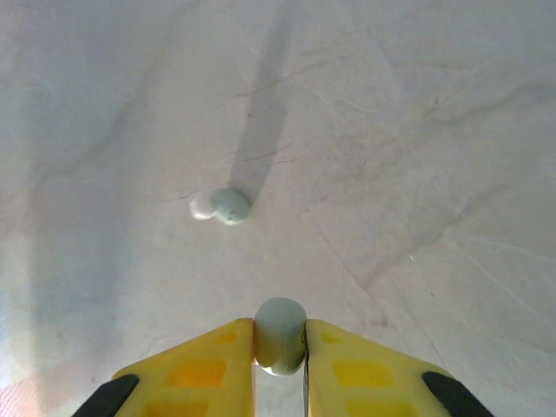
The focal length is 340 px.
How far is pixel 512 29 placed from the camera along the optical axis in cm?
10.7

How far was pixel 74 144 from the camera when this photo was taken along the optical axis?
0.869 ft

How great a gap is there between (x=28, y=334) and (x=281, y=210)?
0.359 meters

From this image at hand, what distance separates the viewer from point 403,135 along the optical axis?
0.129m

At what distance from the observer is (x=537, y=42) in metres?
0.104

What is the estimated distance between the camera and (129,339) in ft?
0.825

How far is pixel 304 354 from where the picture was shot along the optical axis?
86 millimetres

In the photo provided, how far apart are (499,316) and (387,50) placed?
104 mm

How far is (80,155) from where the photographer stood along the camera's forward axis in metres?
0.261

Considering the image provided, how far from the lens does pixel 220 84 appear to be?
0.176 meters

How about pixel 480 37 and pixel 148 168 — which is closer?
pixel 480 37

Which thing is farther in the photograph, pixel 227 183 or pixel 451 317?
pixel 227 183

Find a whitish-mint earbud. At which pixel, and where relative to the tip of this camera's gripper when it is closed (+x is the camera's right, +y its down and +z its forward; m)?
(280, 328), offset (0.000, -0.005, -0.007)

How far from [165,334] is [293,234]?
12.6 cm

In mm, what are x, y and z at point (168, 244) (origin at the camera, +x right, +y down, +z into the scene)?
(-66, 22, 213)

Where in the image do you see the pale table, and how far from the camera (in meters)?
(417, 130), 0.126 meters

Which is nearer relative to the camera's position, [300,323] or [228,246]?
[300,323]

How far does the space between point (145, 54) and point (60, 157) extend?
132 millimetres

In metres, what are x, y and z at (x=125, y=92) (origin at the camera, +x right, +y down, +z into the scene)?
(-0.096, -0.076, 0.221)
